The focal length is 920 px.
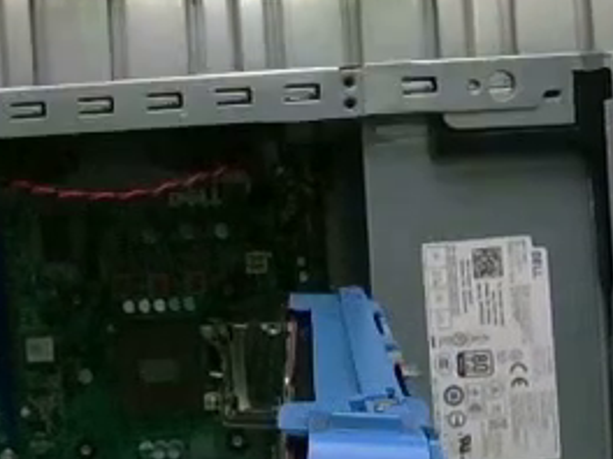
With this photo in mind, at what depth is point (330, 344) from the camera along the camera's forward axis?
0.203 m

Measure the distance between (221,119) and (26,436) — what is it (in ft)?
0.790

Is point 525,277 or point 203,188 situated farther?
point 203,188

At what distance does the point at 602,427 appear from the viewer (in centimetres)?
31.9

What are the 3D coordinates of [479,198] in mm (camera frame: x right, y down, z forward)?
(59, -11, 312)

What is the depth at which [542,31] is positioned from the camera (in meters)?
0.466

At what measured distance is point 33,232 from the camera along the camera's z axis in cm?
44.8

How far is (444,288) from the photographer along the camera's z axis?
0.315 metres

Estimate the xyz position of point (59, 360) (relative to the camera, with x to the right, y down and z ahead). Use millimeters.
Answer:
(-121, 64, 453)

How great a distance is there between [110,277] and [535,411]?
22.2 centimetres

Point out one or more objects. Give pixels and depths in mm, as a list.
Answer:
- white sticker (488, 344): 316 mm

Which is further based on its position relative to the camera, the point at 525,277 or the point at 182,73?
the point at 182,73

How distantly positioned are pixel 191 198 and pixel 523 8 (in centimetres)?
19.5

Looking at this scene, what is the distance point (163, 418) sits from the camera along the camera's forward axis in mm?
457

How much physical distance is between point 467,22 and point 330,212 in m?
0.121

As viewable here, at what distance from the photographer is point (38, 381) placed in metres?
0.454

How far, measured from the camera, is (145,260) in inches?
17.72

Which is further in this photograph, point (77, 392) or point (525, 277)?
point (77, 392)
